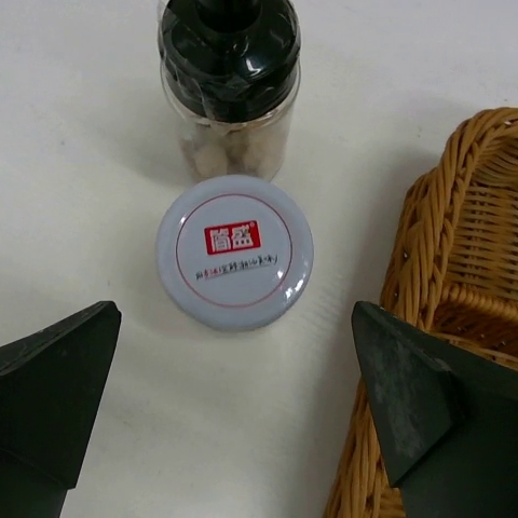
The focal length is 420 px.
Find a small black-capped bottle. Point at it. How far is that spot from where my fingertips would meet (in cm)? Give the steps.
Where the fingertips would meet: pixel (233, 312), depth ≈ 14.9 cm
Small black-capped bottle: pixel (229, 51), depth ≈ 15.4 cm
Ahead = object depth - fingertip depth = 15.4 - 14.9 = 0.5 cm
Right of the fingertips ≈ -0.2 cm
Down from the fingertips ≈ -9.5 cm
Distance = sqrt(ahead^2 + right^2 + down^2) = sqrt(0.5^2 + (-0.2)^2 + (-9.5)^2) = 9.5 cm
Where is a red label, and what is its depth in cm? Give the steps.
Position in the image: (234, 236)
Edge pixels: (205, 241), (258, 233)
Span in pixels = sqrt((258 - 205)^2 + (241 - 233)^2) = 54 px
Real span ≈ 2.0 cm
Distance = focal length * real span / span in pixels = 420 * 2.0 / 54 = 15.6 cm
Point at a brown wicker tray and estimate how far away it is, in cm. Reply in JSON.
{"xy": [493, 272], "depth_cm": 24.6}
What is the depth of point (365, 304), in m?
0.135
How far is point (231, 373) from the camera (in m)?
0.244
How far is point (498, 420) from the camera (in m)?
0.060
